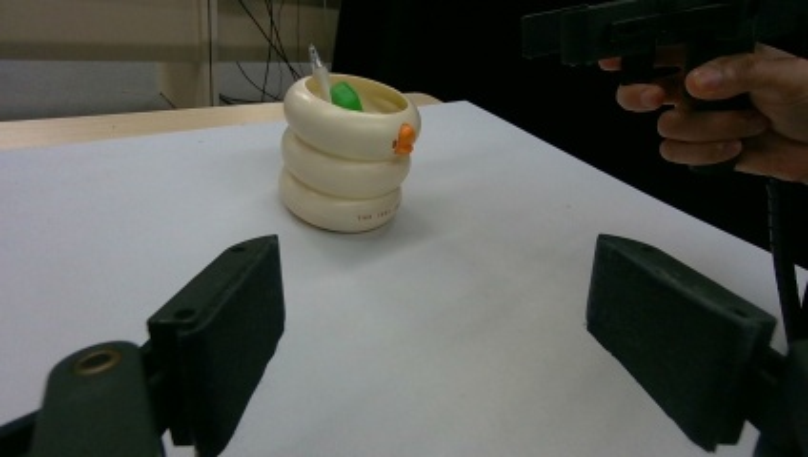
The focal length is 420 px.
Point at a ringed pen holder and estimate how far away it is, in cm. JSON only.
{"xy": [349, 139], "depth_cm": 27.6}
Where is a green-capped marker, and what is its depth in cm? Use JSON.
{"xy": [343, 94], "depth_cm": 28.2}
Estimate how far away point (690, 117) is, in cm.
26.1
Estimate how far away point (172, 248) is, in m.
0.273
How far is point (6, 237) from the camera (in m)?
0.249
